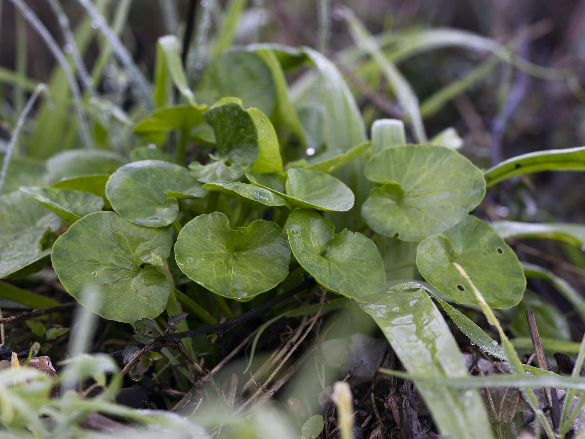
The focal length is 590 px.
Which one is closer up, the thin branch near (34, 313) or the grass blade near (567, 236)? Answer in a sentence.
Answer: Between the thin branch near (34, 313) and the grass blade near (567, 236), the lens is nearest to the thin branch.
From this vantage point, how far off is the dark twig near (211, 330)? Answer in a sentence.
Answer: The dark twig near (211, 330) appears at a camera distance of 5.5 inches.
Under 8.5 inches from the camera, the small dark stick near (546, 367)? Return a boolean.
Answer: True
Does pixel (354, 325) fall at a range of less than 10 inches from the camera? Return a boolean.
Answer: True
